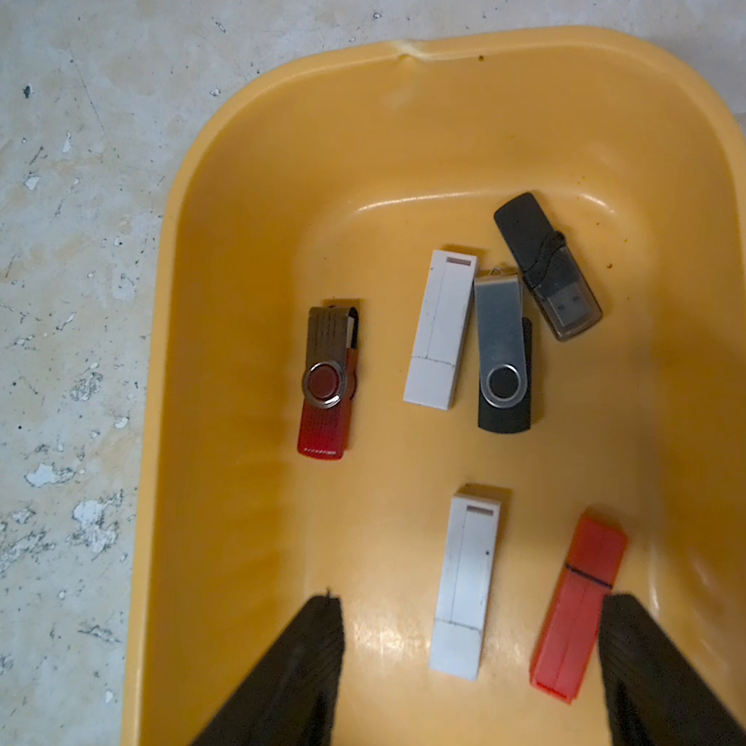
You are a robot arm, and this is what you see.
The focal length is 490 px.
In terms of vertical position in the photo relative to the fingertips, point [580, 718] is further down.
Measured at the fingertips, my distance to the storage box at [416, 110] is 13.9 cm.
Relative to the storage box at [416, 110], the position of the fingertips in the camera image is lower.
